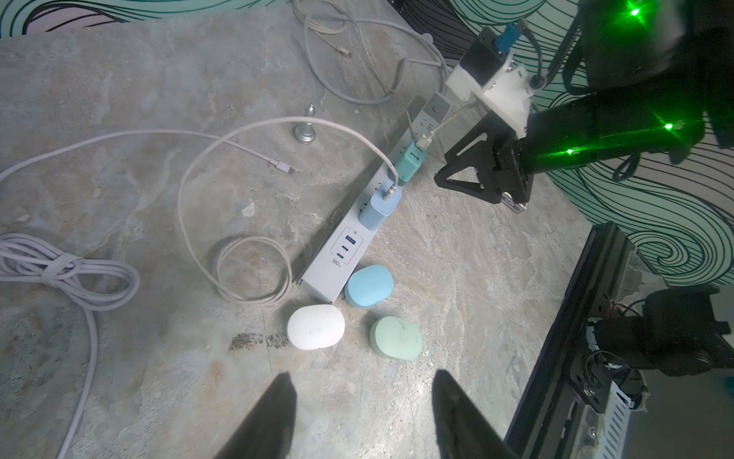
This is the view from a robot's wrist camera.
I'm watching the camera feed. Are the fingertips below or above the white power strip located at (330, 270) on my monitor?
Below.
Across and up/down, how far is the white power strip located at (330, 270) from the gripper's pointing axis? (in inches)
Left: 1.4 in, then down: 2.9 in.
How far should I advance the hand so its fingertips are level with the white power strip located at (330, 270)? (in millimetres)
173 mm.
